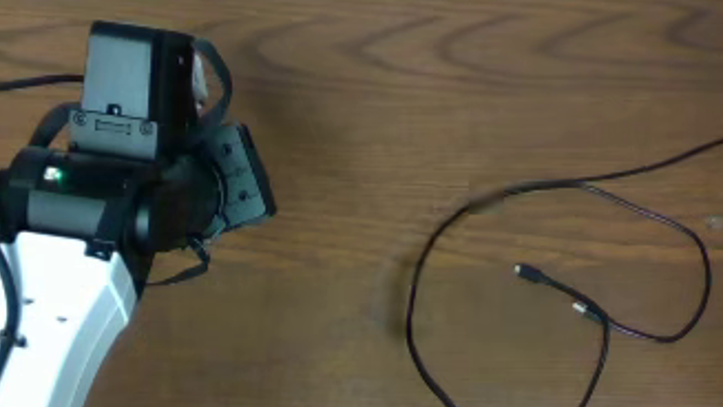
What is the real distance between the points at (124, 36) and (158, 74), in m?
0.027
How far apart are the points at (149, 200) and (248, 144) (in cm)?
17.1
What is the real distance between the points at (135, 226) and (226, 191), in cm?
16.8
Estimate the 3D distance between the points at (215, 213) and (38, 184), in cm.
17.4
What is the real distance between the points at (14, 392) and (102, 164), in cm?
13.1
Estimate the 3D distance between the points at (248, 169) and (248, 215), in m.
0.031
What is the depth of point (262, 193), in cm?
67.3
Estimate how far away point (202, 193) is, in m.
0.637
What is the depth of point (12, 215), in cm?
49.9
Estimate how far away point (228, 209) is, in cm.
68.1
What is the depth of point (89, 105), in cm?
55.6
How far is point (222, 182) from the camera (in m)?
0.673
